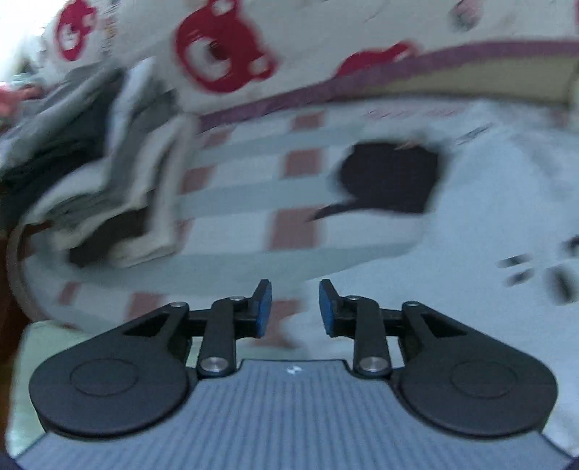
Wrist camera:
Question: Give me the depth of the surface at (427, 15).
Answer: About 362 millimeters.

Question: Going by depth from the camera, is the surface at (505, 119) the nearer one relative to the surface at (468, 284)?
Answer: No.

Question: Less than 230 millimeters from the camera: is that where the surface at (411, 11) is?
Answer: No.

Question: Which sits closer to the camera, the surface at (438, 15) or the surface at (514, 179), in this frame?
Answer: The surface at (514, 179).

